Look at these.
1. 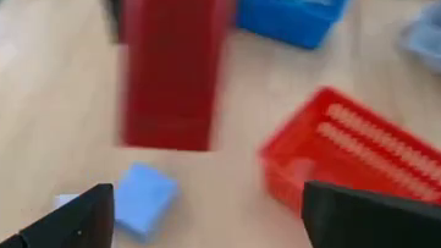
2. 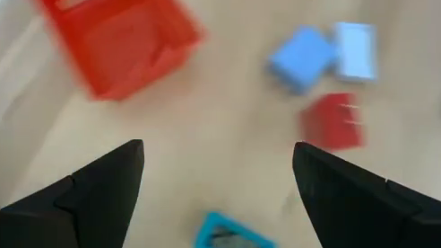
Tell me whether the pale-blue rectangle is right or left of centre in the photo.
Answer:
Right.
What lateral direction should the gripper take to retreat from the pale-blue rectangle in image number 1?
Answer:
Right.
